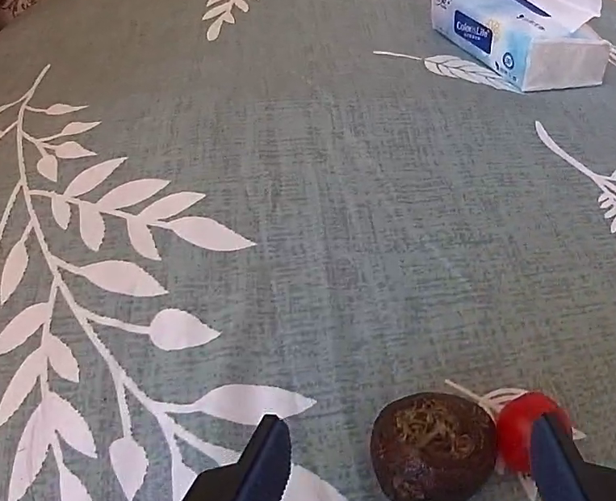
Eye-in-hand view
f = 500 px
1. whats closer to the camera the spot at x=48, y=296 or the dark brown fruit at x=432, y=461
dark brown fruit at x=432, y=461
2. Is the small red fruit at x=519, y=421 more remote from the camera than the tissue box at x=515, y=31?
No
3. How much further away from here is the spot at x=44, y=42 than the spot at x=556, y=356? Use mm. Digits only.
206
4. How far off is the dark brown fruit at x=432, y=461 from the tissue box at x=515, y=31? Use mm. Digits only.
287
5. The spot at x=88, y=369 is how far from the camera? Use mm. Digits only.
172
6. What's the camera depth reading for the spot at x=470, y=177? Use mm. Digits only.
247
